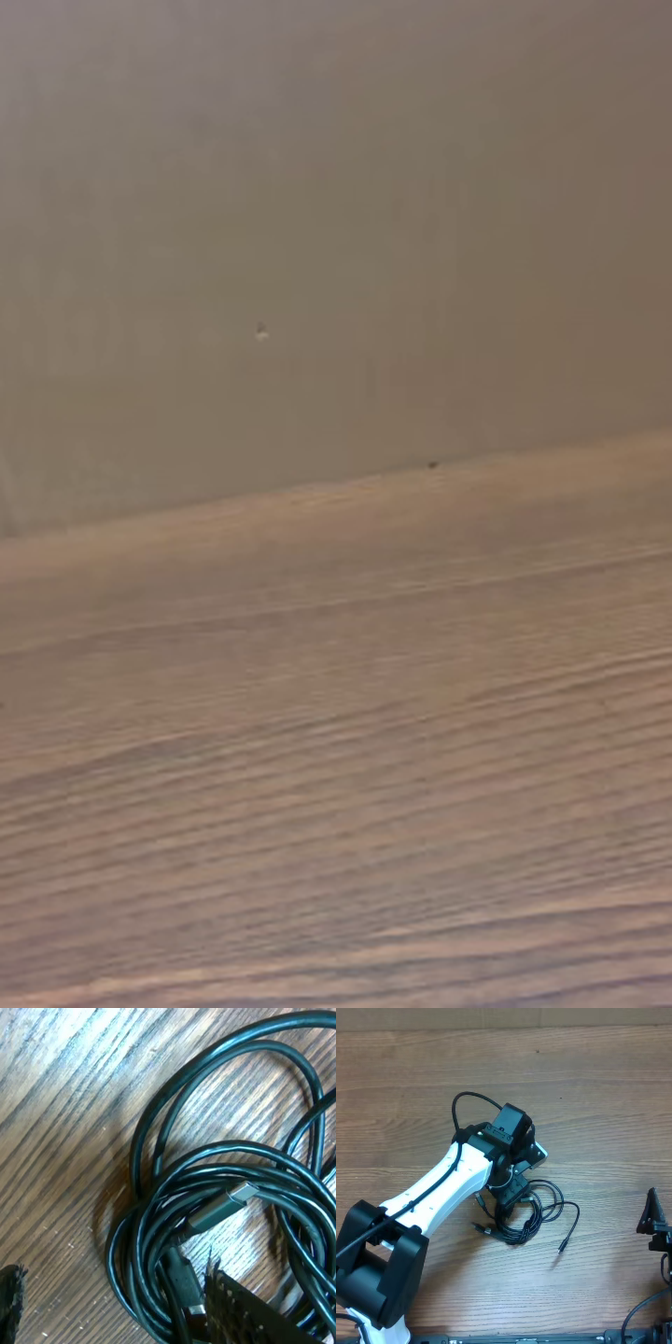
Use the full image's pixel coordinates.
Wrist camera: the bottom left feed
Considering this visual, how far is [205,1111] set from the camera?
0.459 feet

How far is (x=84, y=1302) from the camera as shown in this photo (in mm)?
152

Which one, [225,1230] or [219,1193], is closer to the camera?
[219,1193]

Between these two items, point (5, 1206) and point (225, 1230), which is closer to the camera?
point (5, 1206)

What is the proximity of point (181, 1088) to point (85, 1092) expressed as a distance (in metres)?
0.041

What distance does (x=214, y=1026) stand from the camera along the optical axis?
5.19 inches

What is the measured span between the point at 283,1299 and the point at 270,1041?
128 mm

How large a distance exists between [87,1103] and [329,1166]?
114 millimetres

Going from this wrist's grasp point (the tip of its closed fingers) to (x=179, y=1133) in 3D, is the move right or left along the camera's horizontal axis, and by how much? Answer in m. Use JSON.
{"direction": "right", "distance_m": 0.021}

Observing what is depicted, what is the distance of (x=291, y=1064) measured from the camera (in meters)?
0.142

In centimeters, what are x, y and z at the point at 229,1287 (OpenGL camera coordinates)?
(1.6, -2.9, -8.2)

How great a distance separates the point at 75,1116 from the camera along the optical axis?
130 millimetres

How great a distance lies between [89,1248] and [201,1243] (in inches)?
2.19

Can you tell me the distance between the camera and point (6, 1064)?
0.119 metres

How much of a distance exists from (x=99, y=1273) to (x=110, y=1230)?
1.12 inches

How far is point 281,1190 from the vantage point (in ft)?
0.430

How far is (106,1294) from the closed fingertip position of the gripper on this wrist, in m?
0.066

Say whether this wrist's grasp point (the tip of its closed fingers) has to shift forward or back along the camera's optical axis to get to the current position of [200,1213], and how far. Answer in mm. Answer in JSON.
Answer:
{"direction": "forward", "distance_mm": 30}

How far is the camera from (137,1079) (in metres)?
0.131

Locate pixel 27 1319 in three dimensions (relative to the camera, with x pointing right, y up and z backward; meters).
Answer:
(-0.073, -0.075, -0.149)

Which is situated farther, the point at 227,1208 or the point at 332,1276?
the point at 332,1276

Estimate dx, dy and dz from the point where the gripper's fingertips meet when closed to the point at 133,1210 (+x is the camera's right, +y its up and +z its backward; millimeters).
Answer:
(1, 18, -40)

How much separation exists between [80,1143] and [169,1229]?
0.179 feet

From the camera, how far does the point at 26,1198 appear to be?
0.439 feet

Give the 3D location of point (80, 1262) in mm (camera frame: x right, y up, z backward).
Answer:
(-43, -43, -146)
